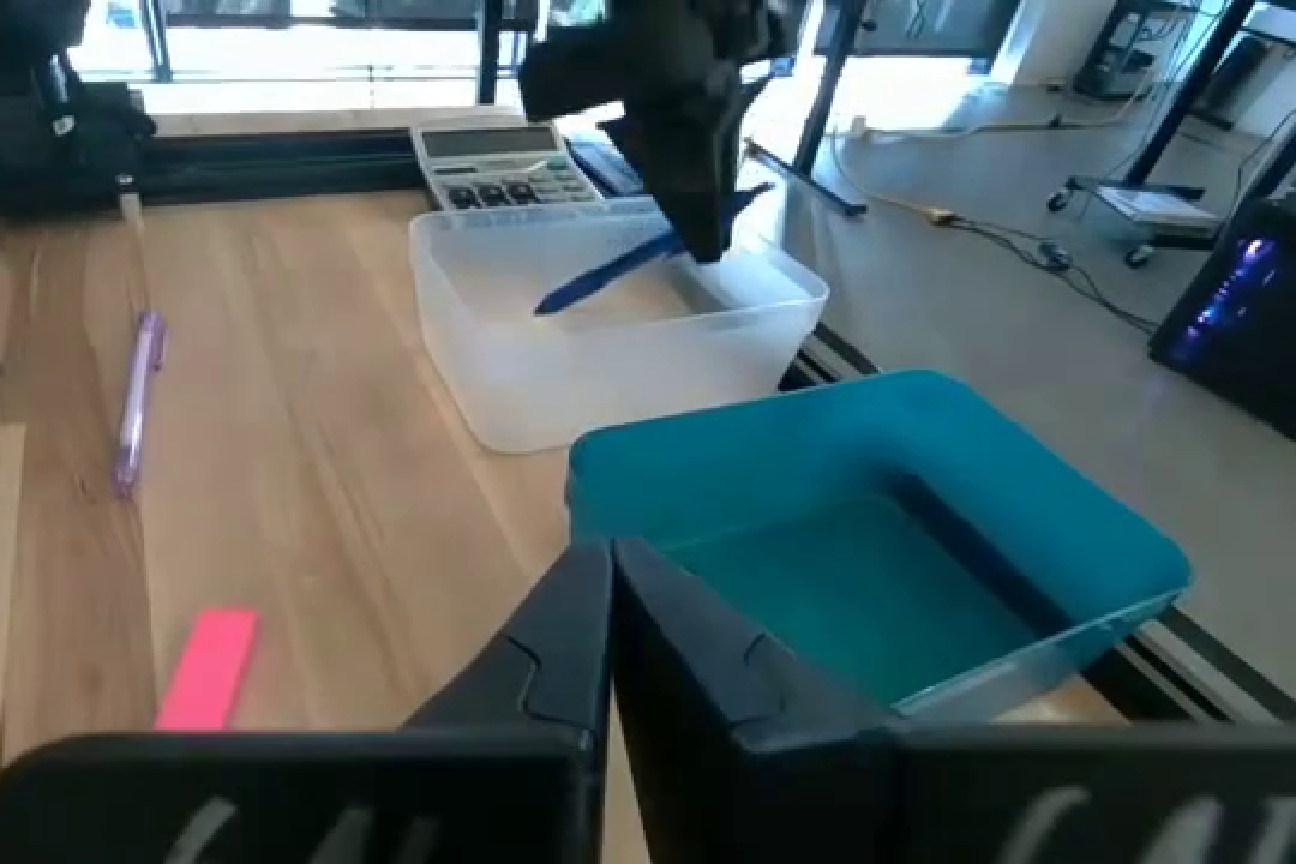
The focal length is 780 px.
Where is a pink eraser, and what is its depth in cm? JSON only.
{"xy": [210, 668], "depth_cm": 25.6}
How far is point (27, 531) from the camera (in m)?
0.292
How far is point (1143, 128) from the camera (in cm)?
424.8
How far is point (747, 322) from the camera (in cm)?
35.6
